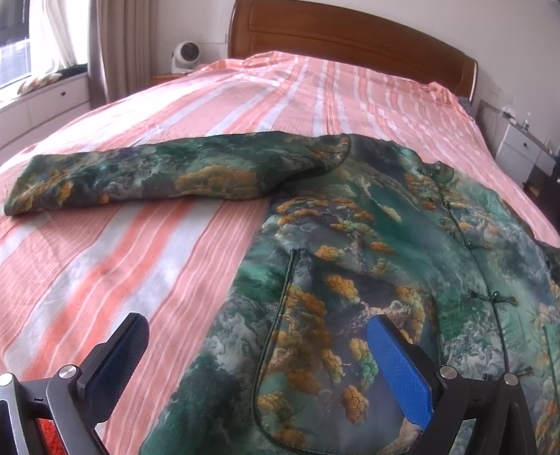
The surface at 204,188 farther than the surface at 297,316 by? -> 10.3 centimetres
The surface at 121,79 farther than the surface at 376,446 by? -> 137.9 centimetres
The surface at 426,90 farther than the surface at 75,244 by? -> 131.4 centimetres
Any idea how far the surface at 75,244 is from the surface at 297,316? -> 22.4 centimetres
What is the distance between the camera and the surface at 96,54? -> 119.7 centimetres
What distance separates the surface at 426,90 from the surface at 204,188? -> 198.7 centimetres
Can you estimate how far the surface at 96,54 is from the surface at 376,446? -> 223.9 centimetres
